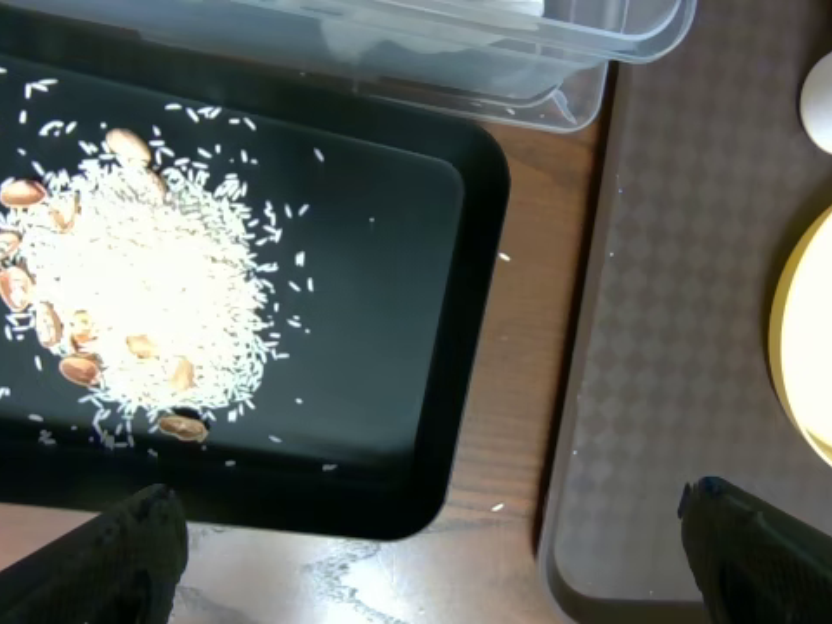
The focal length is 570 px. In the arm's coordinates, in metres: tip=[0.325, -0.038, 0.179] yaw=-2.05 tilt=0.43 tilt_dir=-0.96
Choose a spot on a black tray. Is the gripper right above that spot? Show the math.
Black tray: pixel (403, 189)
Going straight down, the gripper lands at: (348, 353)
Offset right in the image ≈ 0.026 m
Offset up in the image ≈ 0.079 m
Image right, in the arm's axes = (cos(yaw), sin(yaw)) = (cos(-2.05), sin(-2.05)) = (-0.461, -0.887)
Image up, in the arm's axes = (-sin(yaw), cos(yaw)) = (0.887, -0.461)
Move = offset right × image right + offset up × image up = 0.026 × (-0.461, -0.887) + 0.079 × (0.887, -0.461) = (0.058, -0.059) m
Target = tip + move = (0.325, -0.038) + (0.058, -0.059) = (0.383, -0.097) m
Length of the move = √(0.058² + (-0.059)²) = 0.083 m
Lined up (within 0.02 m)? 0.083 ≥ 0.02, so no
